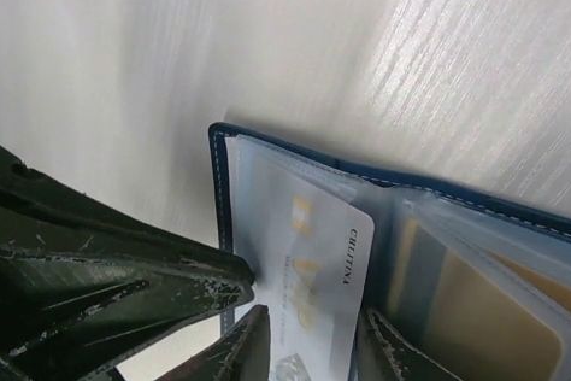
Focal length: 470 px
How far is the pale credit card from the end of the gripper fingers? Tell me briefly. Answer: Distance from the claw tips to the pale credit card is estimated at 24 millimeters.
